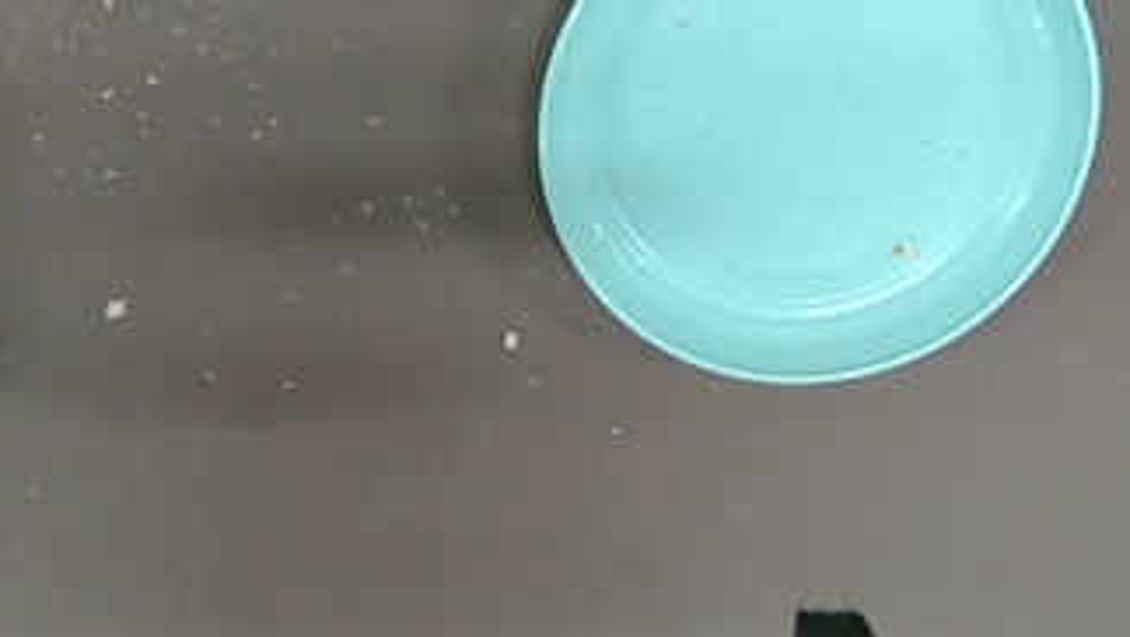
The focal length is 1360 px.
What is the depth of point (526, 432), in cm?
53.9
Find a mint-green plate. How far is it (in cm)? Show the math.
Pixel: (827, 78)
Endpoints: (540, 117), (1096, 117)
Size in the image = 1096 - 540 = 556 px
True size ~ 20.0 cm
Depth = focal length * true size / size in the image = 1360 * 20.0 / 556 = 48.9 cm
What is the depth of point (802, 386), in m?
0.535
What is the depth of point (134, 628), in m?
0.565
